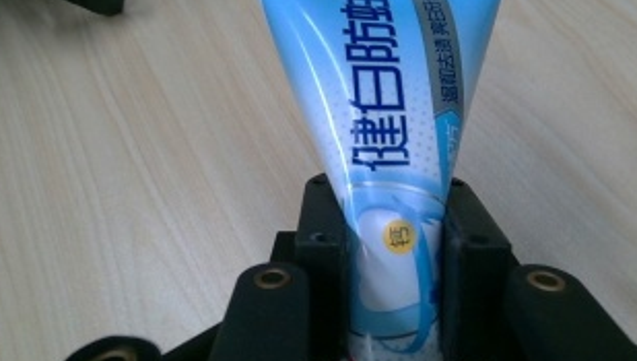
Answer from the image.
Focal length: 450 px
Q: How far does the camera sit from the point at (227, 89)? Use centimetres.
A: 21.0 centimetres.
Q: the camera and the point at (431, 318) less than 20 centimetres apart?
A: Yep.
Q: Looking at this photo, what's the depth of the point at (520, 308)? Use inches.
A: 2.5 inches.
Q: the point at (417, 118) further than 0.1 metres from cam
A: Nope.
